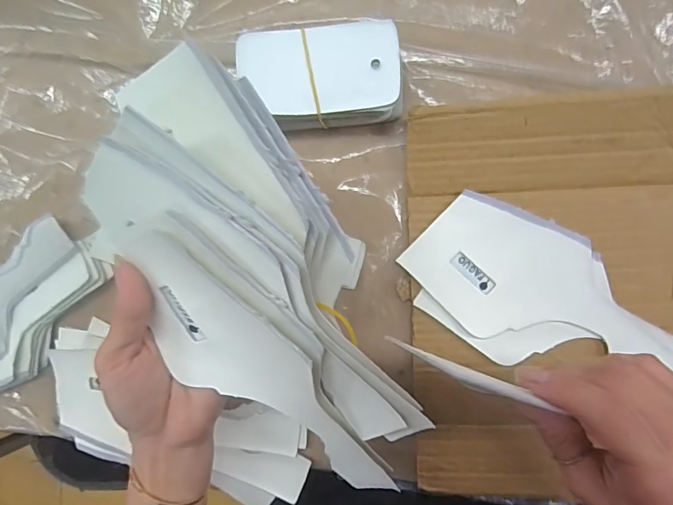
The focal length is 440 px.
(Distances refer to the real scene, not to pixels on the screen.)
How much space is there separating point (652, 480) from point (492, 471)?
0.520 ft

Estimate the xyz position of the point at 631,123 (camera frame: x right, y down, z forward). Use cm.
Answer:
(19.0, -8.3, 28.4)

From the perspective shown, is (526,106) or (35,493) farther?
(35,493)

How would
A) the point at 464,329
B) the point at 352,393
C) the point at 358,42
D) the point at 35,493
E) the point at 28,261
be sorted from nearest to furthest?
the point at 352,393
the point at 358,42
the point at 464,329
the point at 28,261
the point at 35,493

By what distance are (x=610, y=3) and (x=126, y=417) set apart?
394 millimetres

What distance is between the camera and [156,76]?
208mm

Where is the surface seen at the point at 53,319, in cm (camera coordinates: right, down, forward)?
(-22.6, 5.3, 35.2)

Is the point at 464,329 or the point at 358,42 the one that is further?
the point at 464,329

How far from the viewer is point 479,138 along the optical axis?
0.297 metres

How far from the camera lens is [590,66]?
0.973ft

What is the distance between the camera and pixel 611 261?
1.007 feet

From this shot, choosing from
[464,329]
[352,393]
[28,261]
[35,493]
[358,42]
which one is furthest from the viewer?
[35,493]

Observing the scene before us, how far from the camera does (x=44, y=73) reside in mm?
338

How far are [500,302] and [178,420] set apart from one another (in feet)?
0.725

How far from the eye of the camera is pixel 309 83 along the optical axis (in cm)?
28.7

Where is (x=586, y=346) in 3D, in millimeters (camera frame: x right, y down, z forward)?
(173, 65, 306)

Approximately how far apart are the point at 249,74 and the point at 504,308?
0.233 meters

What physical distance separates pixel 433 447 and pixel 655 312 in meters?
0.181

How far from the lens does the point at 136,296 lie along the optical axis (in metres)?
0.235

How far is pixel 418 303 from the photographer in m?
0.316

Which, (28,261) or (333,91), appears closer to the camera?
(333,91)

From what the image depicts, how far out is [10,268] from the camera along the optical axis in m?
0.345

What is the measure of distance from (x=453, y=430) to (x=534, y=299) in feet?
0.368
